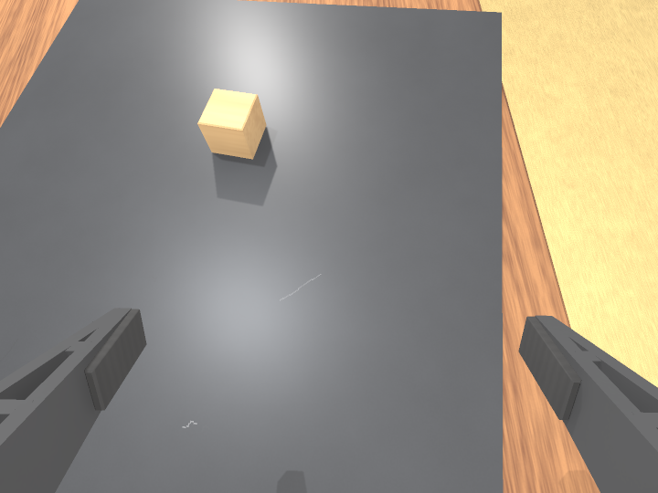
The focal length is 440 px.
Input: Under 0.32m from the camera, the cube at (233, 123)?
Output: Yep.
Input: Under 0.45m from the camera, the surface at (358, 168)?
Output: Yep.
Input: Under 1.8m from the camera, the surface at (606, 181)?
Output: Yep.
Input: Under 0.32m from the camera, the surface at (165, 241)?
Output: Yep.
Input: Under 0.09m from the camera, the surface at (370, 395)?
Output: Nope.
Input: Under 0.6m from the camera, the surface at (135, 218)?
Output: Yep.
